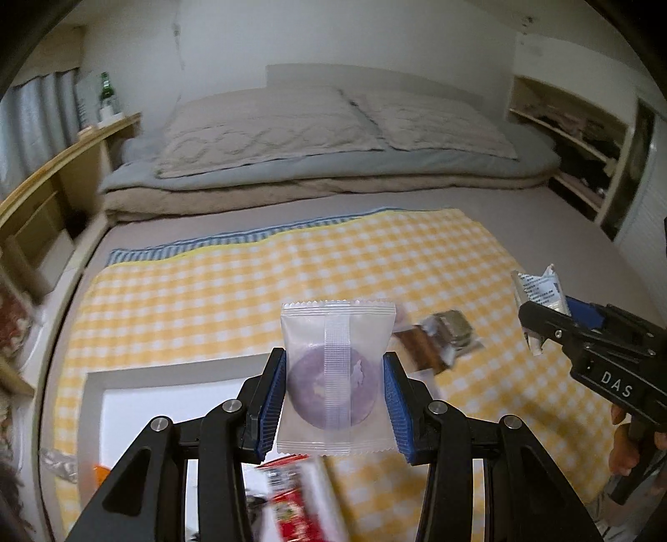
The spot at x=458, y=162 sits 872 mm from the camera.
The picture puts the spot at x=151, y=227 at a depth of 642 mm.
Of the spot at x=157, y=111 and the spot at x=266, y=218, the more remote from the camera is the spot at x=157, y=111.
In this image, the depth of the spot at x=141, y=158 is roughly 684 mm.
